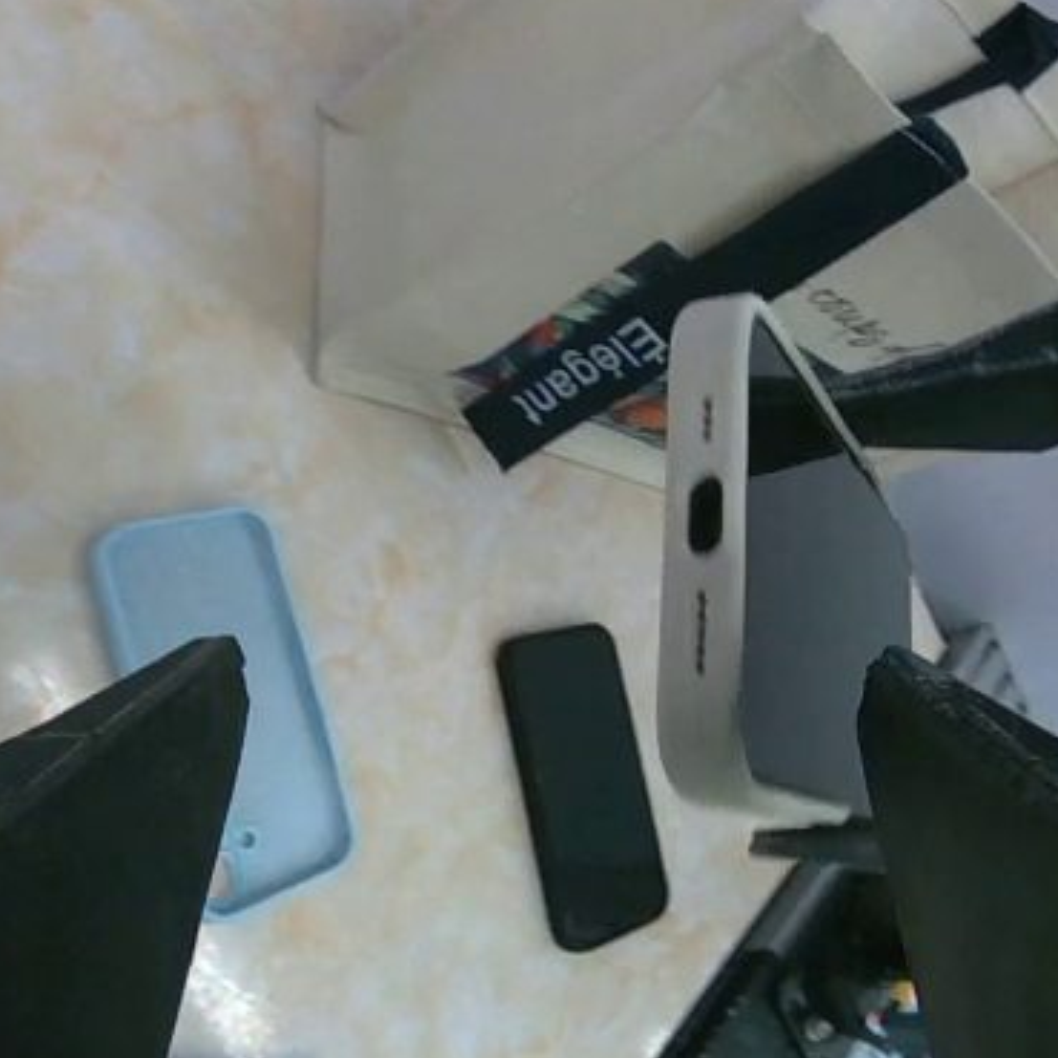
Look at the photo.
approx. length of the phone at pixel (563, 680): 150 mm
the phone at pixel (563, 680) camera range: 552 mm
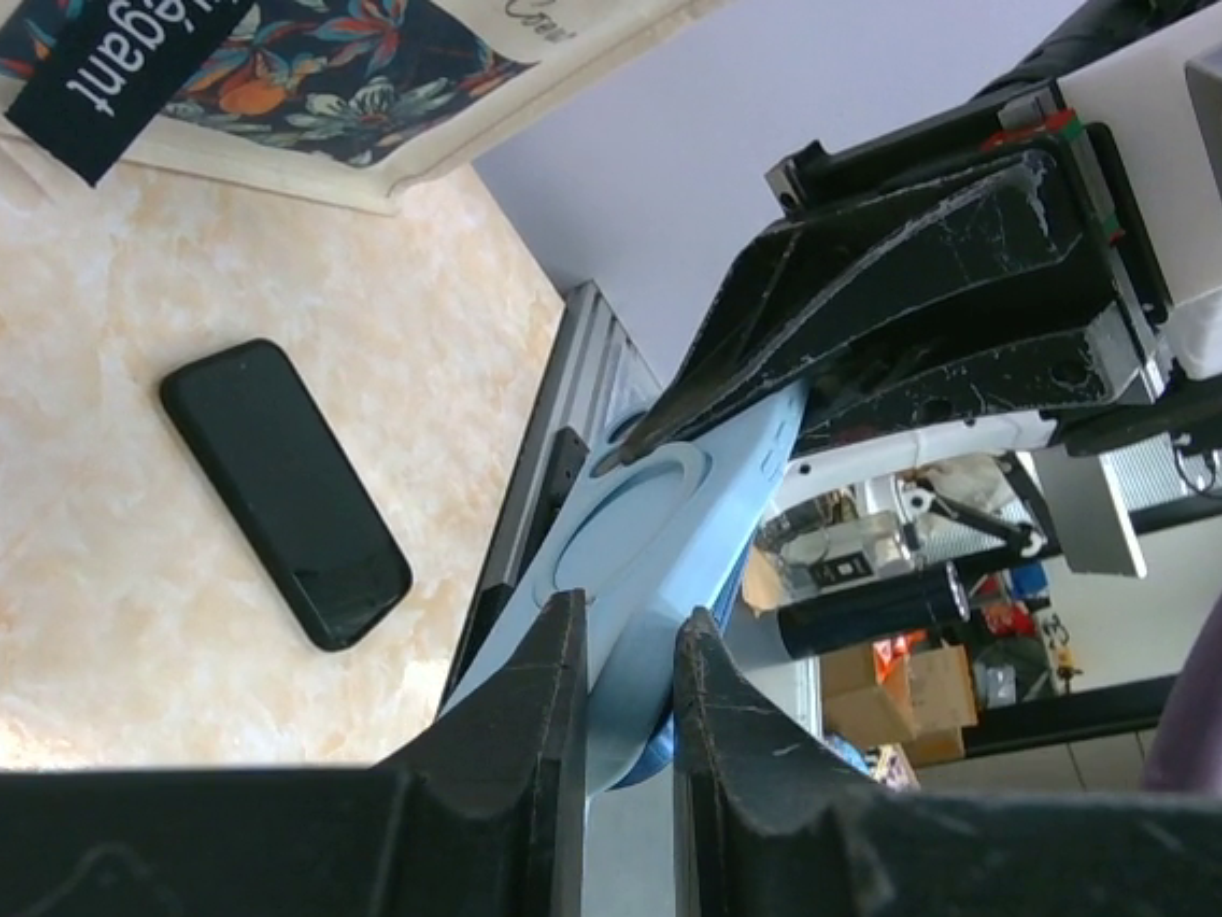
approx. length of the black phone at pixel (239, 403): 152 mm
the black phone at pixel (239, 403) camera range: 393 mm
